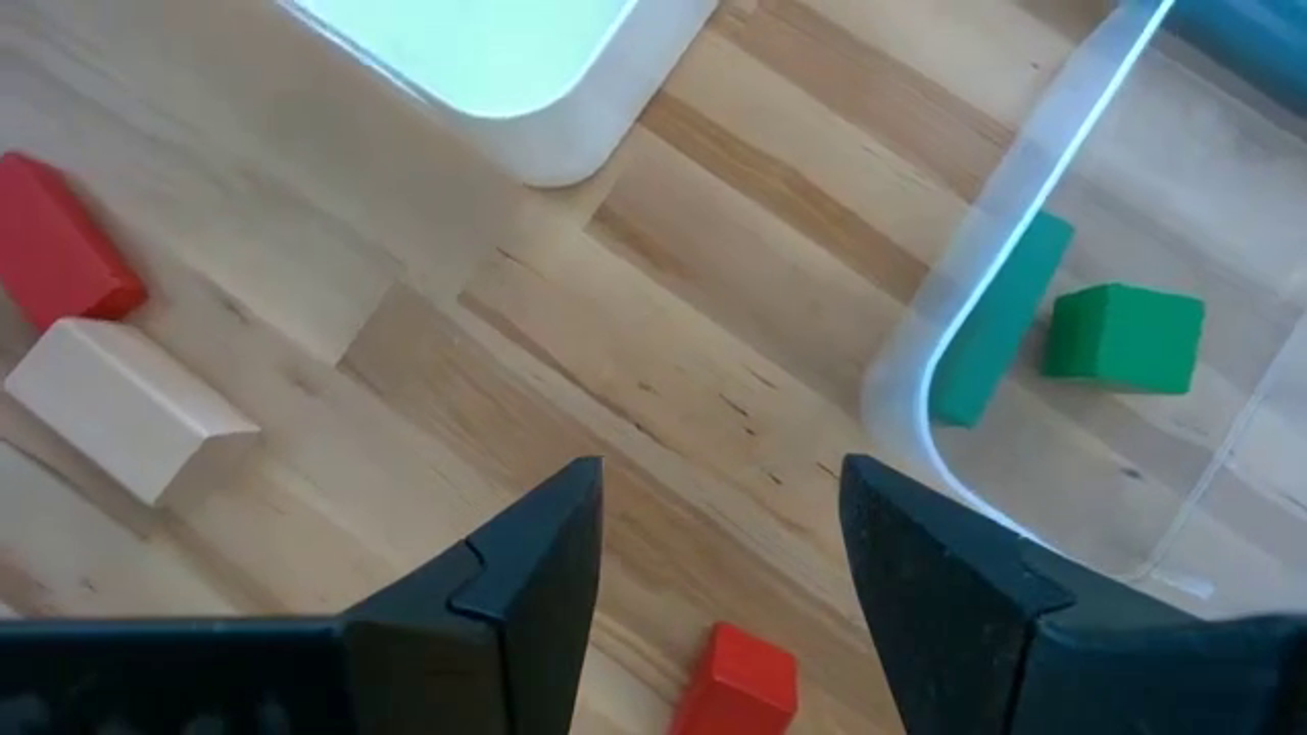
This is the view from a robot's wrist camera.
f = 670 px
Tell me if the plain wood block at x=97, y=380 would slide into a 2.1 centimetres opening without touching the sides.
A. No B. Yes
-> A. No
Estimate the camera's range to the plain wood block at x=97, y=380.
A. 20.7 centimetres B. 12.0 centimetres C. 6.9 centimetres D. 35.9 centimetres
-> A. 20.7 centimetres
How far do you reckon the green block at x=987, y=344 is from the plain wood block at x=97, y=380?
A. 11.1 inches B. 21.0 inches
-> A. 11.1 inches
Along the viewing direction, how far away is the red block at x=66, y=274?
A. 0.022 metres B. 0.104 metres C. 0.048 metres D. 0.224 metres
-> D. 0.224 metres
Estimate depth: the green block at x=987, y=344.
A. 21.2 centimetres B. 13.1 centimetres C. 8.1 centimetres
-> A. 21.2 centimetres
